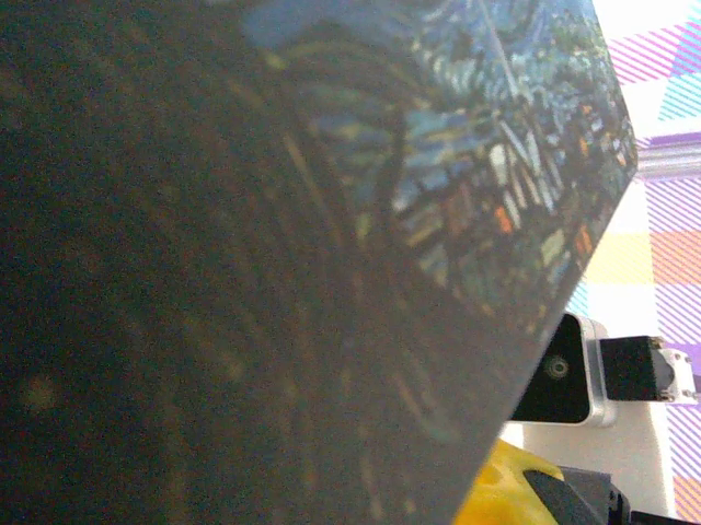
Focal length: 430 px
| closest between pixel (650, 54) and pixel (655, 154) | pixel (650, 54) |
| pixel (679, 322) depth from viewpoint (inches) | 24.0 |
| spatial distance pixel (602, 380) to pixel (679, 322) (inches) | 23.5 |
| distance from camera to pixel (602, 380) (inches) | 6.2 |
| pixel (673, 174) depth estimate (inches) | 26.6 |
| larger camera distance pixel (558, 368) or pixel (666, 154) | pixel (666, 154) |
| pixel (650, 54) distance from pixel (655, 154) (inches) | 8.4 |
